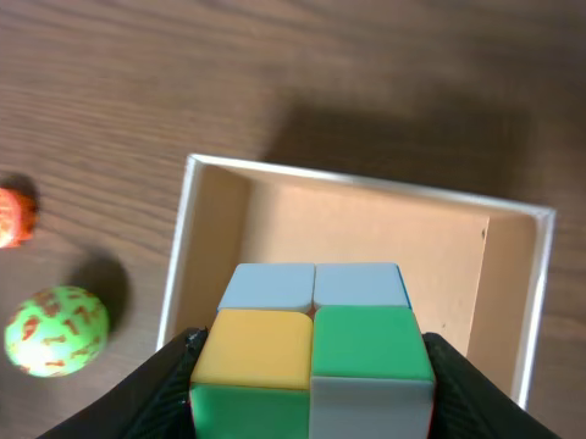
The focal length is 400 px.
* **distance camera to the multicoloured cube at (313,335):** 0.088 m.
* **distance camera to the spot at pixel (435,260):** 0.282 m.
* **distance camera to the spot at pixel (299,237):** 0.304 m.
